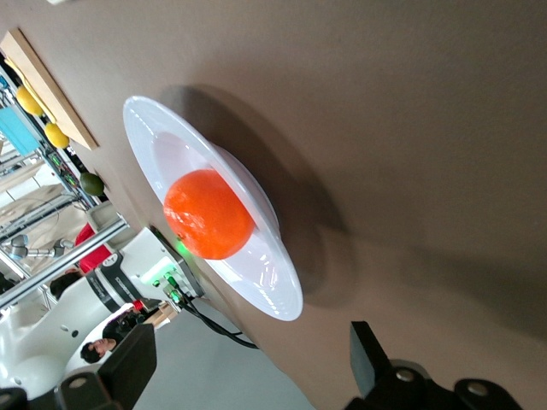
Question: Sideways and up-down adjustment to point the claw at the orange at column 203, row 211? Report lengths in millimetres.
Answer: left by 40 mm; up by 47 mm

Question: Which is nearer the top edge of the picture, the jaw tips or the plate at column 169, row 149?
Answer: the plate at column 169, row 149

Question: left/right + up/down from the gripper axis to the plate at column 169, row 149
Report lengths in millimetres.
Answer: left by 79 mm; up by 94 mm

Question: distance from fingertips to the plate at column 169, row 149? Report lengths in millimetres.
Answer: approximately 181 mm

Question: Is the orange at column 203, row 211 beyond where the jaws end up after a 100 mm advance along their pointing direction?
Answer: nope

